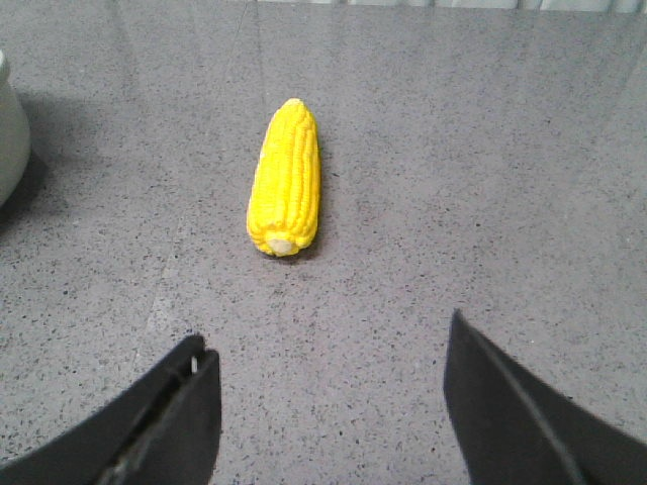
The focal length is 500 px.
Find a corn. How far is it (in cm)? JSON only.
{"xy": [284, 201], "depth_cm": 34.9}
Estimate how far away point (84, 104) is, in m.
0.51
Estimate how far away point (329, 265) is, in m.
0.37
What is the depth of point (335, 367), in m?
0.31
